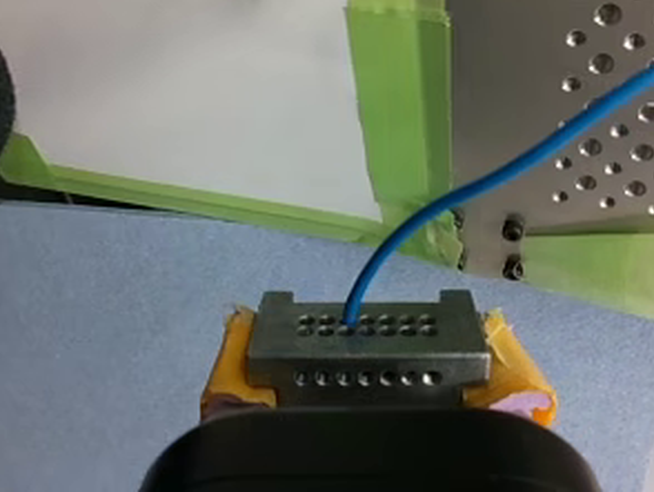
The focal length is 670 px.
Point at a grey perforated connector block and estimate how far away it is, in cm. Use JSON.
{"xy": [405, 361], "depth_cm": 11.4}
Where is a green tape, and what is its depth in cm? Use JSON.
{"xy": [617, 270], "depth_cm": 31.9}
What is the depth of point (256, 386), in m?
0.117
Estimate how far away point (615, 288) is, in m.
0.324
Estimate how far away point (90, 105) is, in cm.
39.1
